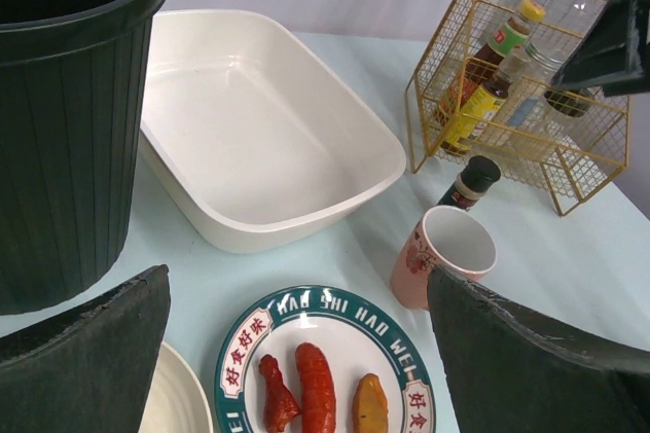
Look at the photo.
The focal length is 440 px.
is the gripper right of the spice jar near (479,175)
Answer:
nope
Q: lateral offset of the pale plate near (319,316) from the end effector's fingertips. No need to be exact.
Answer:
right by 19 mm
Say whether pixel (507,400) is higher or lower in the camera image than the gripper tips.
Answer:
lower
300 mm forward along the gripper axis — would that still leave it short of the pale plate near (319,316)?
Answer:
nope
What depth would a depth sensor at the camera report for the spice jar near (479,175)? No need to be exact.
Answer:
about 510 mm
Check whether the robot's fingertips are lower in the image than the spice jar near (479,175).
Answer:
yep
